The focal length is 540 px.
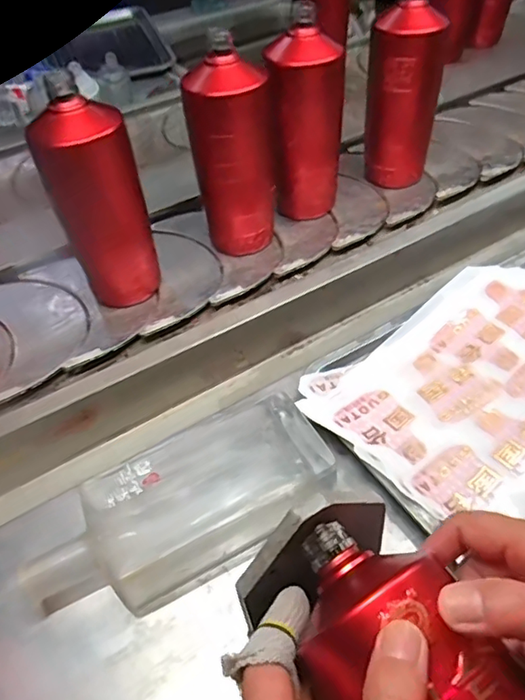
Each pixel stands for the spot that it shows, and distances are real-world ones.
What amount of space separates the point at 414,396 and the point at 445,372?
0.149 feet

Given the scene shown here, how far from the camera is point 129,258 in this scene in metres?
0.536

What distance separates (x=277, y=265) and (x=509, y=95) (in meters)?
0.547

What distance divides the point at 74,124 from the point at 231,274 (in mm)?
210

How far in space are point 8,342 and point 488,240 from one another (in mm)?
570

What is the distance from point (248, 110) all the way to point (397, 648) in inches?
18.25

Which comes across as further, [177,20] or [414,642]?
[177,20]

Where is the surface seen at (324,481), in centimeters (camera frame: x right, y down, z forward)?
(4.5, 9.6, 39.7)

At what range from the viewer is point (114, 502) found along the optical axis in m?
0.382

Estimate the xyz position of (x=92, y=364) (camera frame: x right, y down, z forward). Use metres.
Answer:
(-0.161, 0.014, 0.514)

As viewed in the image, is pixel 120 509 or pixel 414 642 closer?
pixel 414 642

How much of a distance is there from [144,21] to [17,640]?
129.0 cm

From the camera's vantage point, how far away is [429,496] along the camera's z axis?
0.403 meters

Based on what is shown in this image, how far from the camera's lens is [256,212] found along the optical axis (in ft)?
1.933

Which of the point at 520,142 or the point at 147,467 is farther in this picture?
the point at 520,142

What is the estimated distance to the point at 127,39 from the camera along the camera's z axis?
47.91 inches

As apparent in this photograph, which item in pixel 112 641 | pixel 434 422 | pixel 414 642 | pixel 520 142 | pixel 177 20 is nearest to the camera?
pixel 414 642

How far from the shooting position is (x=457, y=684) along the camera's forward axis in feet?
0.704

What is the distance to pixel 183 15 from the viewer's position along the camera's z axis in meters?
1.309

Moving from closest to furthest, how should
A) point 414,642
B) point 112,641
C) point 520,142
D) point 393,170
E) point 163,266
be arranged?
1. point 414,642
2. point 112,641
3. point 163,266
4. point 393,170
5. point 520,142

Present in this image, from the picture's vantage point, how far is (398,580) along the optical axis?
0.254m

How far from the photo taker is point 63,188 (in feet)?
1.557

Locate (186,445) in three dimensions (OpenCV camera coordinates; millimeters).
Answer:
(-59, 73, 419)
